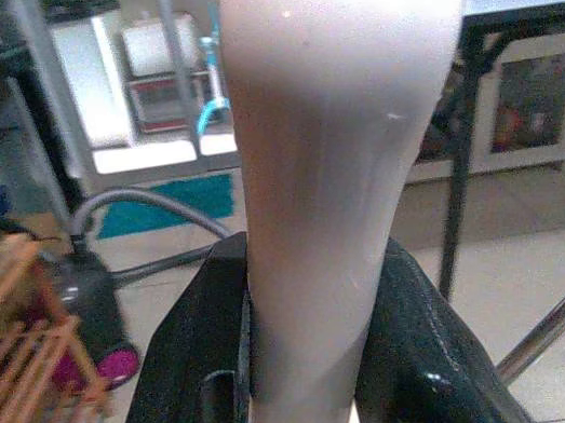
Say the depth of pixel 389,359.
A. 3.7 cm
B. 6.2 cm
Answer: B
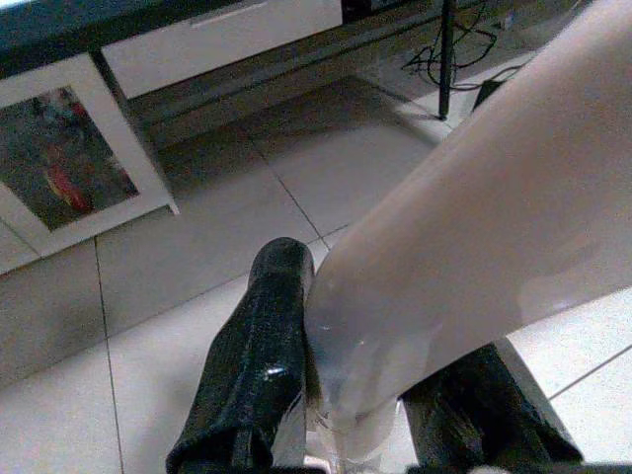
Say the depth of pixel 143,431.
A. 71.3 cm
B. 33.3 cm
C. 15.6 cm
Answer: A
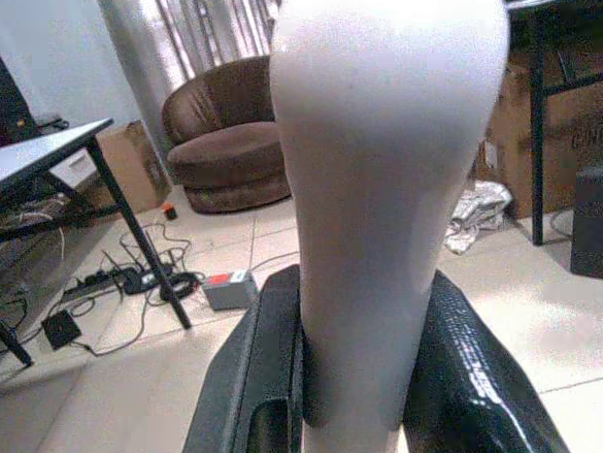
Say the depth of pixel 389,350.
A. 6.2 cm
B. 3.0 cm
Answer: A
